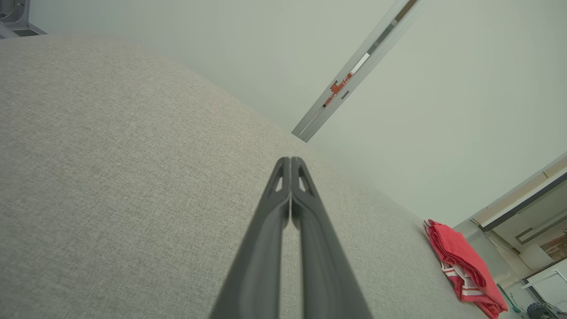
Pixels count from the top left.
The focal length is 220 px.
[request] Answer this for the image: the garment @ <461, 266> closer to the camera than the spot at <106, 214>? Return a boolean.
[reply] False
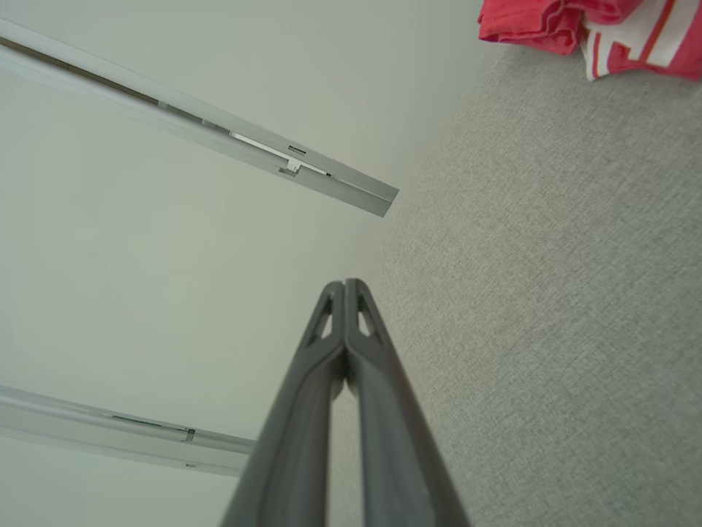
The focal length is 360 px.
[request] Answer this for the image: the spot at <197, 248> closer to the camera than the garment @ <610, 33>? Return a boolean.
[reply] False
